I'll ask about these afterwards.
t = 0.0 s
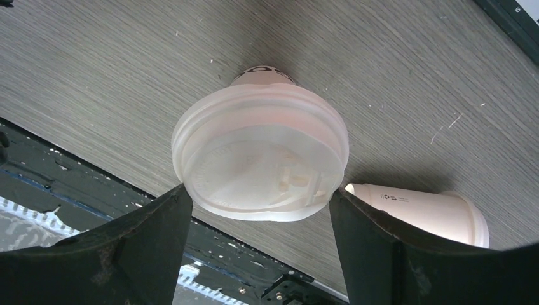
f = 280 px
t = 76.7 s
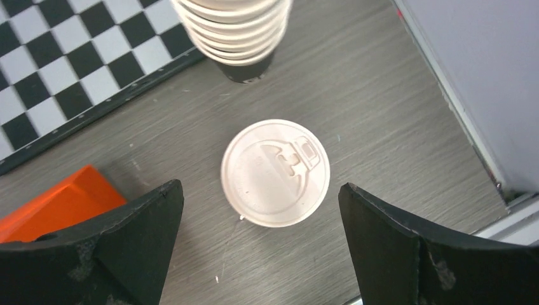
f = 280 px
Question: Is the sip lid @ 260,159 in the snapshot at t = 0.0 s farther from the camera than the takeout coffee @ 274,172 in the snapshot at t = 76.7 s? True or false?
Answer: false

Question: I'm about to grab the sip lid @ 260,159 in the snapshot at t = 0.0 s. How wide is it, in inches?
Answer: 3.2

